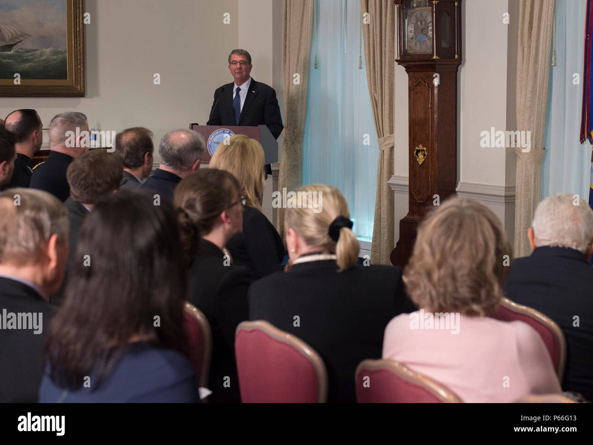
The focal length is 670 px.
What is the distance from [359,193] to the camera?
6988 millimetres

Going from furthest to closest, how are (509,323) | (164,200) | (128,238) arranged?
1. (164,200)
2. (509,323)
3. (128,238)

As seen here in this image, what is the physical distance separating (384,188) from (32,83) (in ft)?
12.0

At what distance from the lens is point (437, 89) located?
5.36 meters

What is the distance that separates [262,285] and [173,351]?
79 centimetres

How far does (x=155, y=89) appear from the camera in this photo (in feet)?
24.5

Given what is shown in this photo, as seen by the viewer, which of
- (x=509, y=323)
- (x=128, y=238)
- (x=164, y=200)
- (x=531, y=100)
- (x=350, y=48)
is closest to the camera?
(x=128, y=238)

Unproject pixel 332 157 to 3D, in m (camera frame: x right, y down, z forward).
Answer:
(0.39, -0.70, 7.21)

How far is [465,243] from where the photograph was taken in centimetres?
170

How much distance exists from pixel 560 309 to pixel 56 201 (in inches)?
61.4

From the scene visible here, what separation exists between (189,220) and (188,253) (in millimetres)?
149

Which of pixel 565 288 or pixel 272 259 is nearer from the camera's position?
pixel 565 288

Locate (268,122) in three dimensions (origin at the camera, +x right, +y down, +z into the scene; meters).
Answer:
(-0.29, -1.01, 6.80)

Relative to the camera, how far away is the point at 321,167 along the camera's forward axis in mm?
7328

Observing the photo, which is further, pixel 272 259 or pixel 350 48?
pixel 350 48

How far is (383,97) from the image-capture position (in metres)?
6.30

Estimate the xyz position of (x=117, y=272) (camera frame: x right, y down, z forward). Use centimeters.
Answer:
(-33, 9, 123)

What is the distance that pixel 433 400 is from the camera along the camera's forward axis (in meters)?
1.47

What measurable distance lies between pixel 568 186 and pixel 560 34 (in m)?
1.10

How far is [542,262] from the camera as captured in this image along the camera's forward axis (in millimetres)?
2255

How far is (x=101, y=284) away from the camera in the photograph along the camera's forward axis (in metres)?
1.22

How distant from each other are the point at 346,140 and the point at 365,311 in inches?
202

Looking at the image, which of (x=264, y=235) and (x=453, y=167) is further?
(x=453, y=167)
